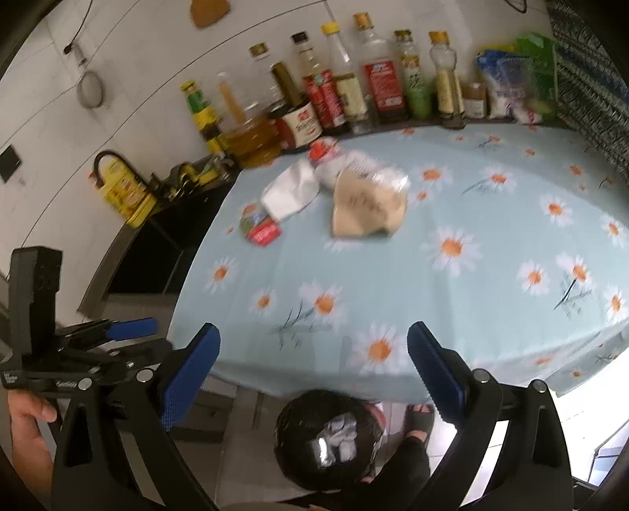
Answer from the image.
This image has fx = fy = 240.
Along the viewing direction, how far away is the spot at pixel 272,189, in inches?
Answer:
About 13.6 inches from the camera.
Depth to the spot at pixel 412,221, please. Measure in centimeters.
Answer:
It's roughly 26.8 centimeters from the lens.
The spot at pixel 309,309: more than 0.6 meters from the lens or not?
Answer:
No
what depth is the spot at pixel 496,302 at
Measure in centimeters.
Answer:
Maybe 17.6 centimeters.
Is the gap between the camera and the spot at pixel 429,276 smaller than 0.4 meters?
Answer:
Yes
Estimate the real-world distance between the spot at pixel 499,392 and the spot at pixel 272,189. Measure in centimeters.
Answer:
About 34.9 centimeters apart.
